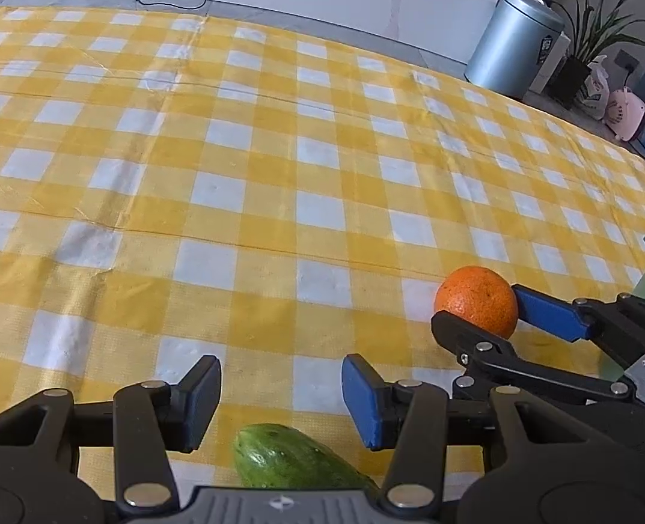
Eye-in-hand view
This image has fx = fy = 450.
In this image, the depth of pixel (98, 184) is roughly 0.238m.
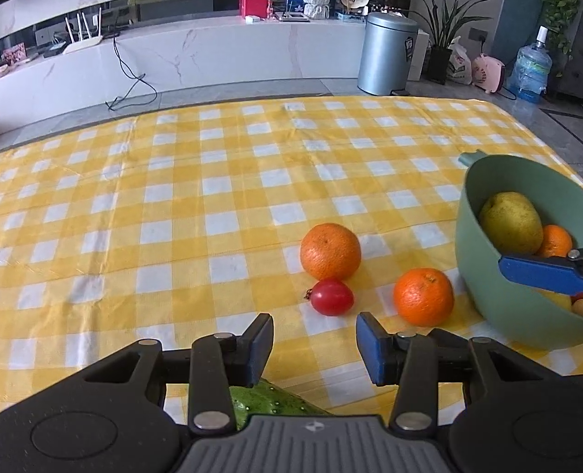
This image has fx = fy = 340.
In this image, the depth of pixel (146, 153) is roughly 0.394m.
